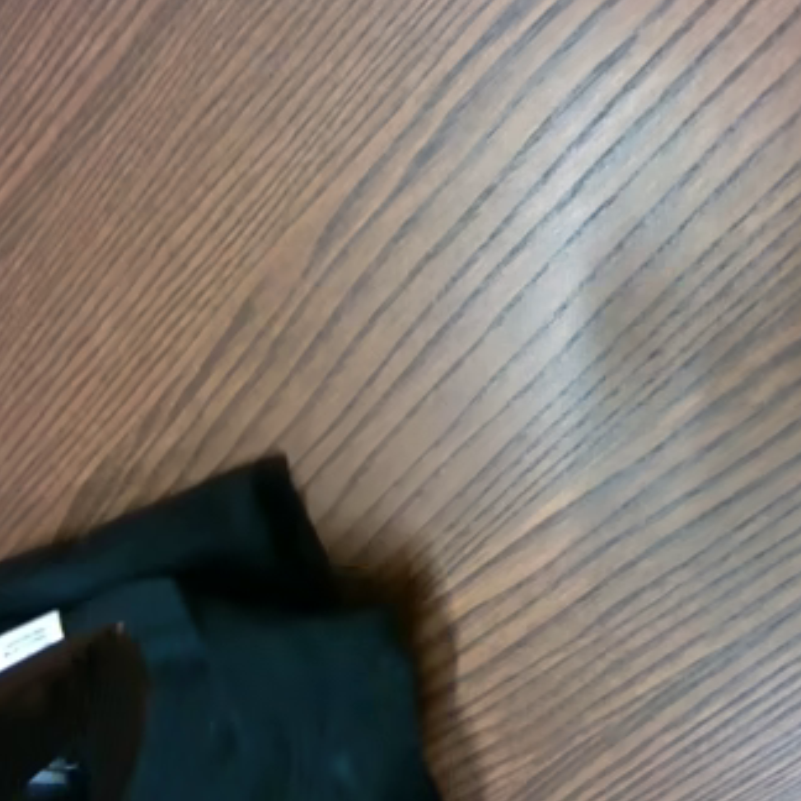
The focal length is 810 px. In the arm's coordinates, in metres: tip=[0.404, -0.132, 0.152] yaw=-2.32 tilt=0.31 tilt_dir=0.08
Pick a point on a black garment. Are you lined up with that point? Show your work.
Black garment: pixel (283, 737)
Going straight down, the gripper lands at: (643, 377)
Gap right in the image ≈ -0.121 m
Gap up in the image ≈ -0.137 m
Image right, in the arm's axes = (cos(yaw), sin(yaw)) = (cos(-2.32), sin(-2.32)) = (-0.681, -0.732)
Image up, in the arm's axes = (-sin(yaw), cos(yaw)) = (0.732, -0.681)
Move = gap right × image right + gap up × image up = -0.121 × (-0.681, -0.732) + (-0.137) × (0.732, -0.681) = (-0.018, 0.182) m
New position = tip + move = (0.404, -0.132) + (-0.018, 0.182) = (0.386, 0.050) m
Length of the move = √((-0.018)² + 0.182²) = 0.183 m
Lined up (within 0.02 m)? 0.183 ≥ 0.02, so no
